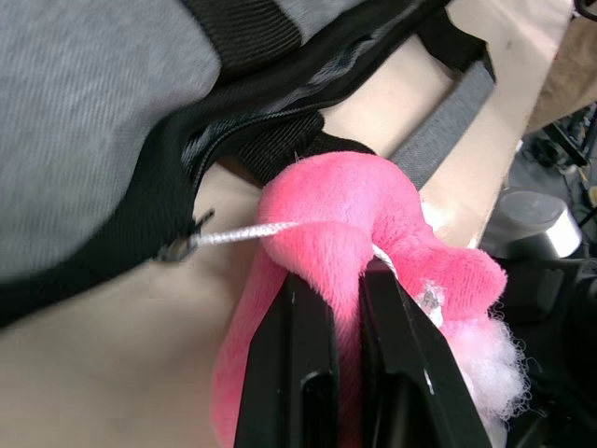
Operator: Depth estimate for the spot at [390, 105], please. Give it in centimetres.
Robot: It's roughly 18.6 centimetres from the lens.
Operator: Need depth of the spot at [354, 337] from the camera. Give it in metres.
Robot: 0.069 metres, roughly.
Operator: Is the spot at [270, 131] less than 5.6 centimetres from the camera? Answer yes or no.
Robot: No.
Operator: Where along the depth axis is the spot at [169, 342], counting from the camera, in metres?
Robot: 0.107 metres from the camera.
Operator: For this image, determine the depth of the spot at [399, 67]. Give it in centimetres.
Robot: Close to 19.8 centimetres.
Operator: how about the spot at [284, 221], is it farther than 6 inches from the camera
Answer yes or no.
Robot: No.
